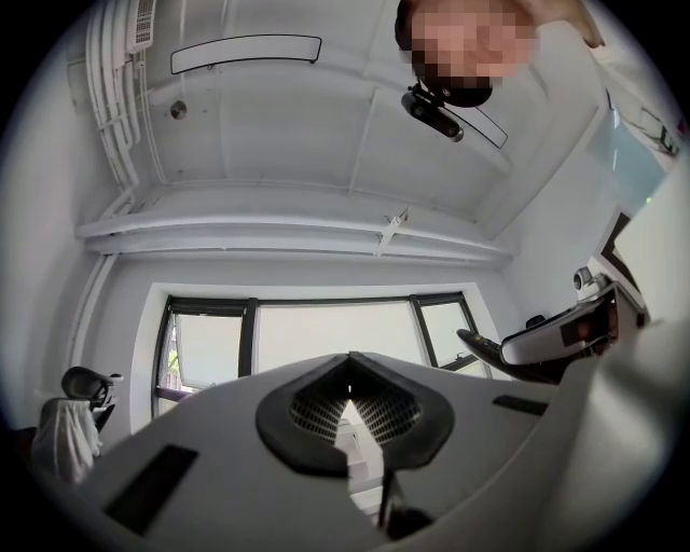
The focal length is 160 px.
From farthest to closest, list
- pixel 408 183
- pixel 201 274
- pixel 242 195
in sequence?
pixel 408 183 → pixel 242 195 → pixel 201 274

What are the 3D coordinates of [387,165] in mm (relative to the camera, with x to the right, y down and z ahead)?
(537, -1432, 1849)

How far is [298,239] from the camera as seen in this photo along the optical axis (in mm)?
1098

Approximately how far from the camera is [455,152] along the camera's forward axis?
1.689 m

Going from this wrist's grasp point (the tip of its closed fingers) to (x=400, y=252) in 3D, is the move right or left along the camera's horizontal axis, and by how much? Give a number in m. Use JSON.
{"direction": "right", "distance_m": 0.475}

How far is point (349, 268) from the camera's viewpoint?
4.775 ft

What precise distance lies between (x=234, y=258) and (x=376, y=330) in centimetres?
146.2

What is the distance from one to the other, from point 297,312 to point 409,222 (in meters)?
1.243

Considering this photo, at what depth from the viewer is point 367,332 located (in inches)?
59.51

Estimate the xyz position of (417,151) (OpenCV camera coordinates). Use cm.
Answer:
(92.2, -160.1, 170.1)

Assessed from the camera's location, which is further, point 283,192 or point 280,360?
point 283,192

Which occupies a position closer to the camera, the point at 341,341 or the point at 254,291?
the point at 254,291

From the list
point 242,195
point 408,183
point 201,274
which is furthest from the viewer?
point 408,183

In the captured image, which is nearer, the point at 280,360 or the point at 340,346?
the point at 280,360

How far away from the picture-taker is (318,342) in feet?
4.479

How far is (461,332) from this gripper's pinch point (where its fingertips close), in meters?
0.147

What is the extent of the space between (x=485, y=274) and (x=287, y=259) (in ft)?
8.773

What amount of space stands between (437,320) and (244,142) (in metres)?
3.013

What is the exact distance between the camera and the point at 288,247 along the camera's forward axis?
114.2cm

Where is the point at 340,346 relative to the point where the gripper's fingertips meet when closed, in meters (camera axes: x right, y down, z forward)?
(-0.063, 0.586, 1.275)

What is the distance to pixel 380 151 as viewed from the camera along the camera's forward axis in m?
1.690

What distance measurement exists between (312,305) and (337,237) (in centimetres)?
70.8

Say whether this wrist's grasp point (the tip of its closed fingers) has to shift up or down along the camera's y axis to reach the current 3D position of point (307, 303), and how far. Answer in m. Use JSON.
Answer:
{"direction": "down", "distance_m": 0.213}

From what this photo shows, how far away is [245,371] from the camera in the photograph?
3.332ft

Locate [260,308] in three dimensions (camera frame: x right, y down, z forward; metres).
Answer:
(-0.789, 0.309, 1.379)

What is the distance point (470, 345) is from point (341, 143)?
215.0 centimetres

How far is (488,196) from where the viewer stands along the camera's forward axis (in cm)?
227.8
